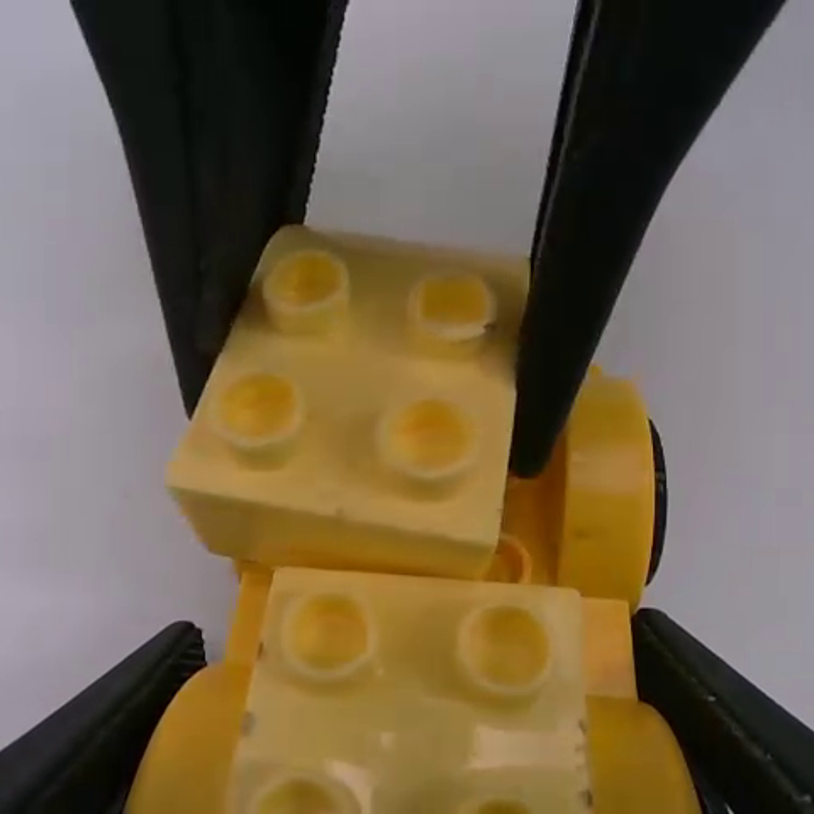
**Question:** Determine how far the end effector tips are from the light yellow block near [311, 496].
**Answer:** 0.042 m

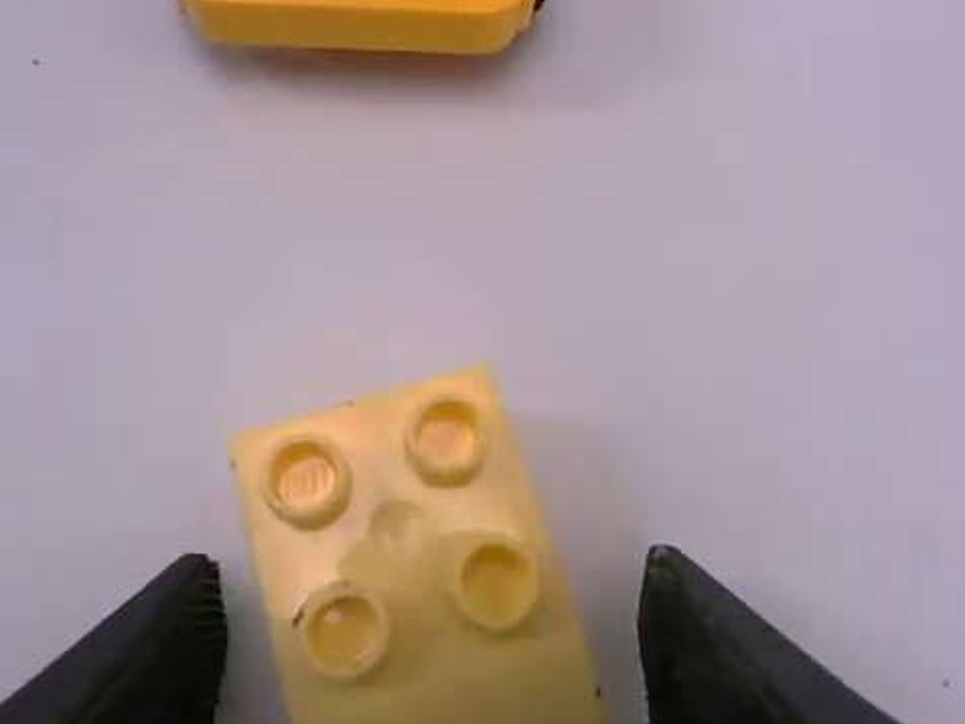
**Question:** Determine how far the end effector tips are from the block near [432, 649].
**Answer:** 0.014 m

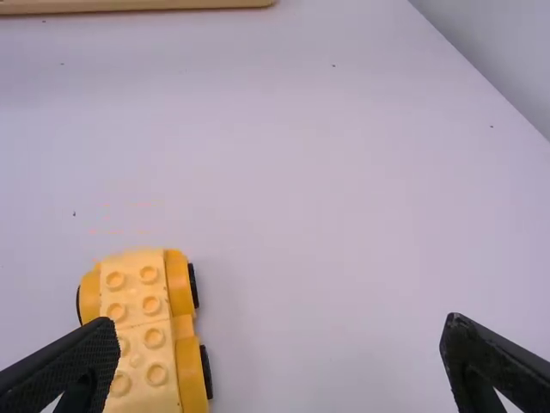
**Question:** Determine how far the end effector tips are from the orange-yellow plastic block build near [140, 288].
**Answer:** 0.100 m

